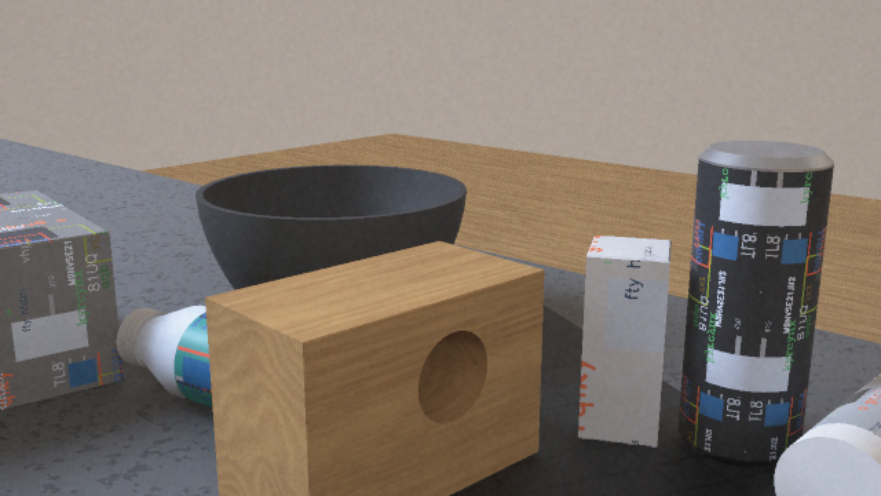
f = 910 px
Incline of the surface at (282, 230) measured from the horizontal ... 84 deg
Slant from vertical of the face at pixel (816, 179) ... 0 deg
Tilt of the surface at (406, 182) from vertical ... 7 deg
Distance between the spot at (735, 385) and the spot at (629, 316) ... 5.2 cm
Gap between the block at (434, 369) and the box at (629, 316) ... 2.3 cm
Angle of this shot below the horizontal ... 15 deg
